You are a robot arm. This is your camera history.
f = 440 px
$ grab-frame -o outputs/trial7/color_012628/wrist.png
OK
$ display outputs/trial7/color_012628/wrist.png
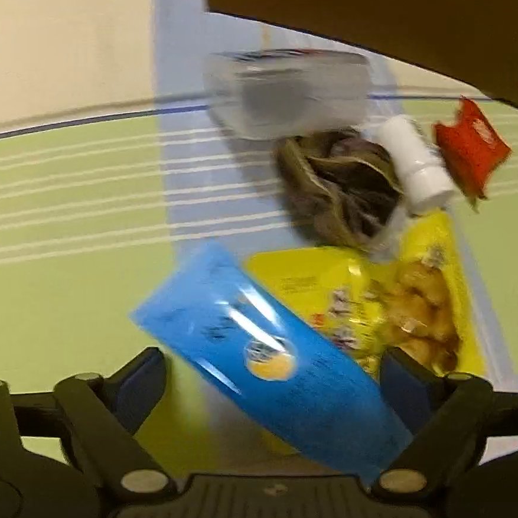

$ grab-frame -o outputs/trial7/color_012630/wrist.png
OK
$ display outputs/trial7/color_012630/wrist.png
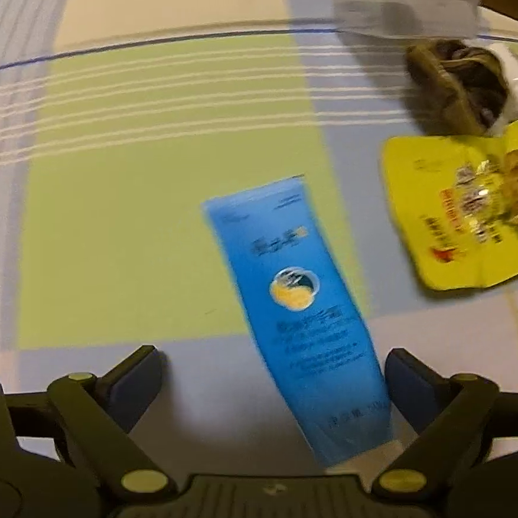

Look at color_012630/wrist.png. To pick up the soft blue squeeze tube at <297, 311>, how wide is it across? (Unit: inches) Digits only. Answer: 1.6
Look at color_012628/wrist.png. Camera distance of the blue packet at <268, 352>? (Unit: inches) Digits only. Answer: 6.0
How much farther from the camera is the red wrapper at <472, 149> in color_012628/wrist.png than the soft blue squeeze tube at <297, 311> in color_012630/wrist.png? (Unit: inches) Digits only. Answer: 1.8
